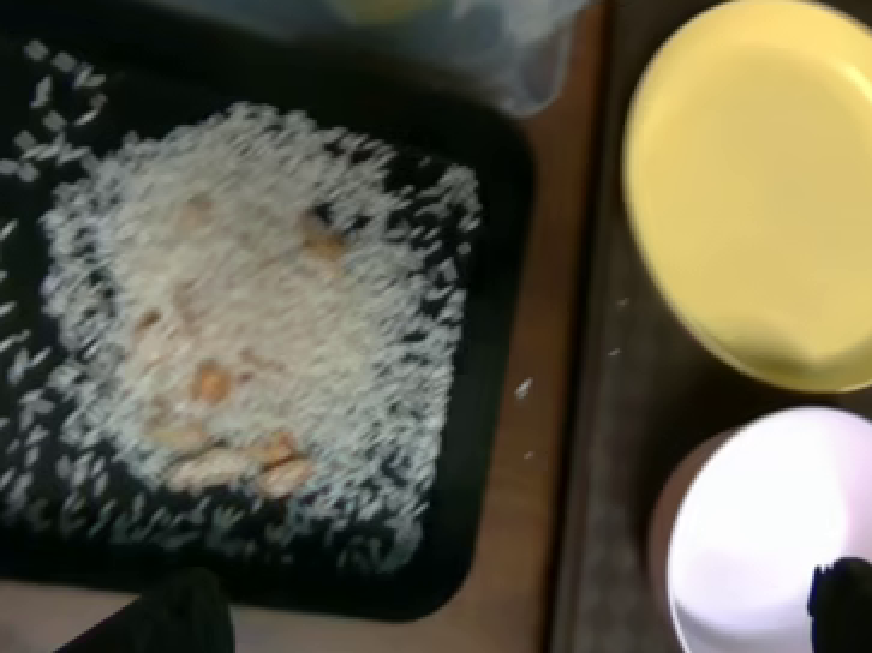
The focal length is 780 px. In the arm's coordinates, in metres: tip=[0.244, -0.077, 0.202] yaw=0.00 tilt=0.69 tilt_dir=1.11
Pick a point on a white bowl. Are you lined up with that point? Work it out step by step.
White bowl: pixel (801, 493)
Going straight down, the gripper lands at: (319, 497)
Gap right in the picture ≈ 0.205 m
Gap up in the picture ≈ 0.000 m
Picture right, in the arm's axes = (cos(yaw), sin(yaw)) = (cos(0.00), sin(0.00)) = (1.000, 0.000)
Picture up, in the arm's axes = (-sin(yaw), cos(yaw)) = (0.000, 1.000)
Move = gap right × picture right + gap up × picture up = 0.205 × (1.000, 0.000) + 0.000 × (0.000, 1.000) = (0.205, 0.000) m
Target = tip + move = (0.244, -0.077) + (0.205, 0.000) = (0.449, -0.077) m
Distance to move = √(0.205² + 0.000²) = 0.205 m
Lined up (within 0.02 m)? 0.205 ≥ 0.02, so no
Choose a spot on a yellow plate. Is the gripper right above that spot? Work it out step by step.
Yellow plate: pixel (789, 162)
Going straight down, the gripper lands at: (319, 497)
Gap right in the picture ≈ 0.213 m
Gap up in the picture ≈ 0.155 m
Picture right, in the arm's axes = (cos(yaw), sin(yaw)) = (cos(0.00), sin(0.00)) = (1.000, 0.000)
Picture up, in the arm's axes = (-sin(yaw), cos(yaw)) = (0.000, 1.000)
Move = gap right × picture right + gap up × picture up = 0.213 × (1.000, 0.000) + 0.155 × (0.000, 1.000) = (0.213, 0.155) m
Target = tip + move = (0.244, -0.077) + (0.213, 0.155) = (0.457, 0.078) m
Distance to move = √(0.213² + 0.155²) = 0.263 m
Lined up (within 0.02 m)? 0.263 ≥ 0.02, so no
